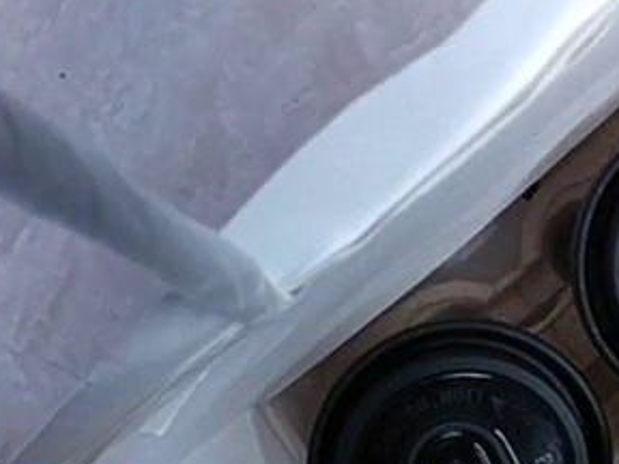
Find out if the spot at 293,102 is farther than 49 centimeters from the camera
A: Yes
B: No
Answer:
B
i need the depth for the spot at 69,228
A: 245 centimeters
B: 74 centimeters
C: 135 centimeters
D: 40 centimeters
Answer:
D
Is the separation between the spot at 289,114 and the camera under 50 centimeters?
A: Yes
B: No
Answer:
A
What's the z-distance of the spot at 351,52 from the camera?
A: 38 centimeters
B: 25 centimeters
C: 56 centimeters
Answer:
A
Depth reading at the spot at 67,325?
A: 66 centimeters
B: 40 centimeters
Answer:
B
